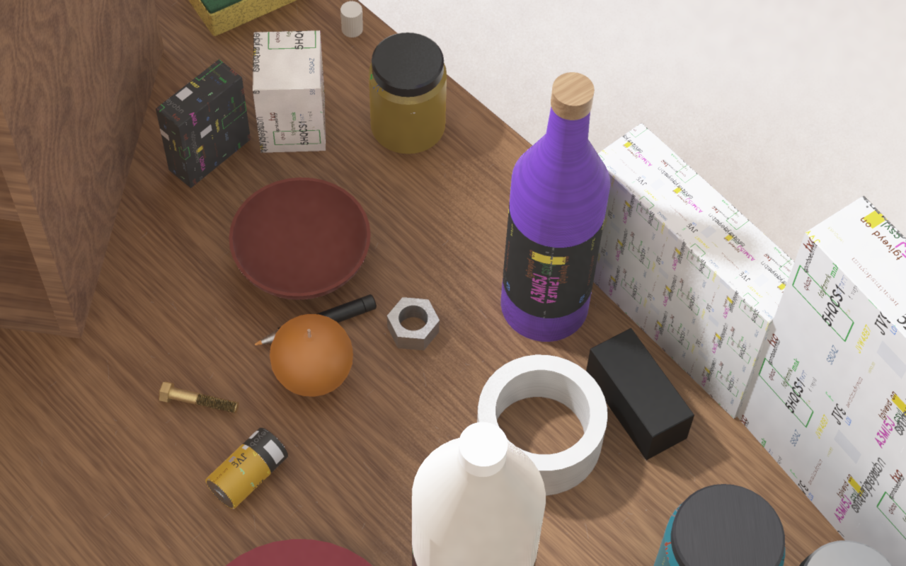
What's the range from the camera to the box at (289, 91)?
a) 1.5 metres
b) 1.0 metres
a) 1.5 metres

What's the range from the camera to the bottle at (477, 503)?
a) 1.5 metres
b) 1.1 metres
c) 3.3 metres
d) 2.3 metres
b) 1.1 metres

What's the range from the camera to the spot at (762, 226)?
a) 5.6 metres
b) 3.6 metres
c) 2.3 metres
c) 2.3 metres

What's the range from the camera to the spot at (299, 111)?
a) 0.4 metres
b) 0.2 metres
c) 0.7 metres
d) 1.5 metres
d) 1.5 metres

